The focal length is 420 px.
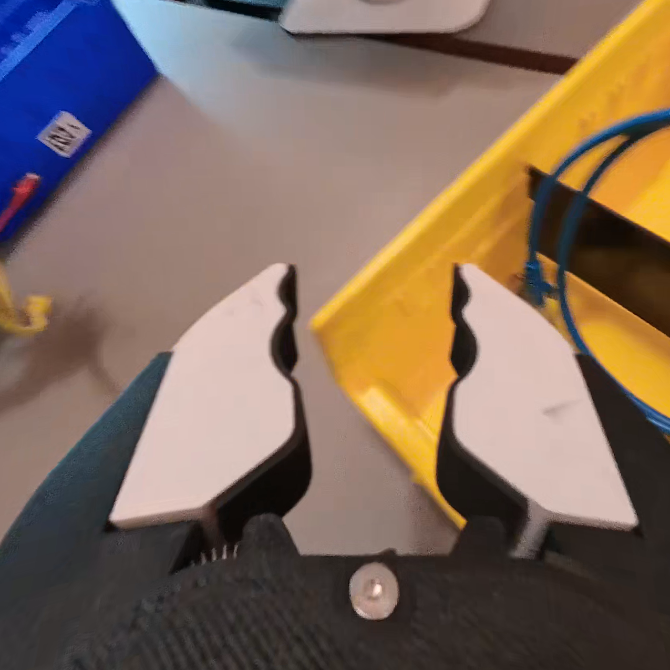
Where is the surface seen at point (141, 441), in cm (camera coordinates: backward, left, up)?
(-7.8, 3.2, -1.7)

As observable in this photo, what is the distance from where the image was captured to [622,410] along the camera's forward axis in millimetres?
75

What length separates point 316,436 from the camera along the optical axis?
0.282m

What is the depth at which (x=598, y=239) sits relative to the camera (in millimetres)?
200

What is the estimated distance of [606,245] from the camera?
7.79 inches

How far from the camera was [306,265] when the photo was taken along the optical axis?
0.331m

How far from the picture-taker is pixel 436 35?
1.200 feet

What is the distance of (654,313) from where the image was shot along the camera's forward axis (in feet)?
0.688

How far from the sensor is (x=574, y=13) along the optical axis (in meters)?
0.317

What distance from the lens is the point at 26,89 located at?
0.419 meters

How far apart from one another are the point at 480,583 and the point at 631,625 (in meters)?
0.016

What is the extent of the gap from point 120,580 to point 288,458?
0.086 feet

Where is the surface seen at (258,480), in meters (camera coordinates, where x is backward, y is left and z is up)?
(-0.070, 0.011, -0.022)

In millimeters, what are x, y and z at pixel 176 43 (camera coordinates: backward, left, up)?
(-514, 193, 366)
